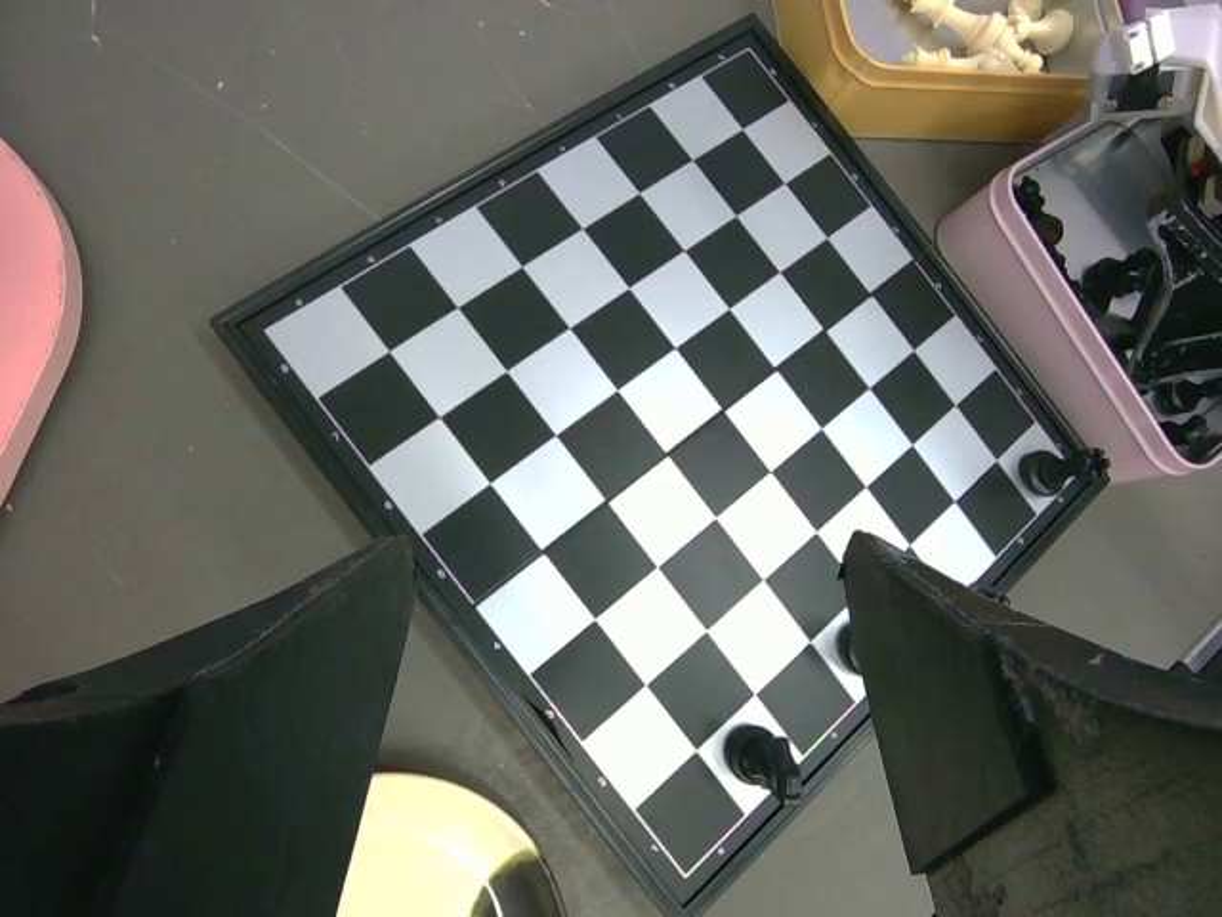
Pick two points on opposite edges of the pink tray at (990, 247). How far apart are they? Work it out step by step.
Actual span ≈ 17.1 cm
Edge pixels: (987, 188), (1148, 477)
Apparent span = √((1148 - 987)² + (477 - 188)²) = 331 px
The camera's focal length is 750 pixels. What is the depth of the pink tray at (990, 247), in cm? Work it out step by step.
Depth = focal length · actual span / apparent span = 750 · 17.1 / 331 = 38.7 cm
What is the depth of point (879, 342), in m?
0.377
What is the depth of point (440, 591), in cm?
30.4
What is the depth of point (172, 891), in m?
0.076
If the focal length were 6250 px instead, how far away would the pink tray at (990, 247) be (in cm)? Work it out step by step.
Depth = focal length · actual span / apparent span = 6250 · 17.1 / 331 = 322.9 cm
